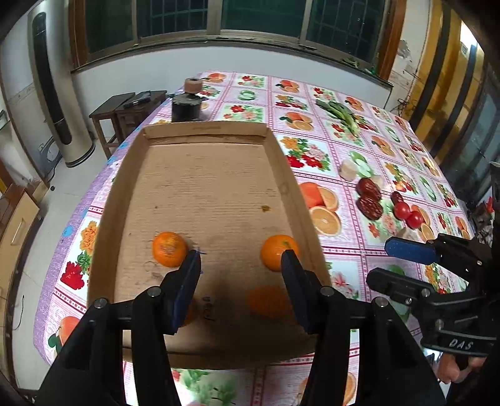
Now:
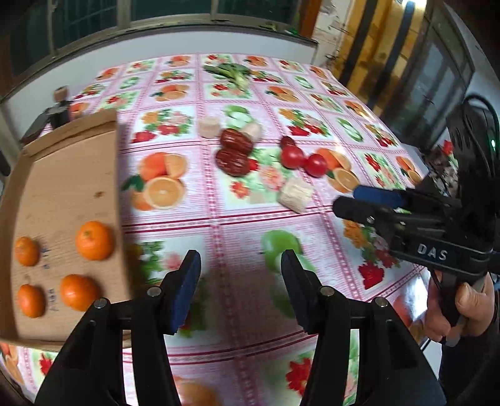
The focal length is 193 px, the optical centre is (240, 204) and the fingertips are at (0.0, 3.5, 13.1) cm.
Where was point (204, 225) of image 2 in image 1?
[357, 253]
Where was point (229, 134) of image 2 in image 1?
[369, 183]
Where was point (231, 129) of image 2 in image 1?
[368, 179]
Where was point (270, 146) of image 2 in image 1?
[385, 197]
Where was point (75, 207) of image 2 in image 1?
[236, 214]
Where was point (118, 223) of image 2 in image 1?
[305, 241]
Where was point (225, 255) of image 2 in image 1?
[368, 278]
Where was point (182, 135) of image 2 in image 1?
[325, 170]
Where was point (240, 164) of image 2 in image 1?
[378, 211]
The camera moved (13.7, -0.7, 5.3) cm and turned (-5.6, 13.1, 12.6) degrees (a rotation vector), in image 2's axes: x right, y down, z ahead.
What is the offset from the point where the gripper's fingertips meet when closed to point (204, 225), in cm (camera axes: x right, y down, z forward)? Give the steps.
In image 1: (357, 253)
Lens distortion: too large to triangulate
Depth by eye ≈ 18.2 cm
Right of the camera = (x − centre x) × depth ÷ focal length = (204 − 240) × 18.2 ÷ 193 = -3.4 cm
Down from the camera = (y − centre y) × depth ÷ focal length = (225 − 204) × 18.2 ÷ 193 = 2.0 cm
From the fingertips = (right, down, depth) − fingertips = (-3.4, 2.0, 18.2) − (0.0, 3.5, 13.1) = (-3.4, -1.5, 5.1) cm
Between the fingers? no
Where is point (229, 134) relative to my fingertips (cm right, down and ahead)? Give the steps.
In image 1: (369, 183)
Lens distortion: too large to triangulate
Depth by eye ≈ 22.4 cm
Right of the camera ≈ -1.3 cm
Down from the camera ≈ -8.6 cm
From the fingertips = (right, down, depth) − fingertips = (-1.3, -8.6, 22.4) − (0.0, 3.5, 13.1) = (-1.3, -12.1, 9.3) cm
Between the fingers? no
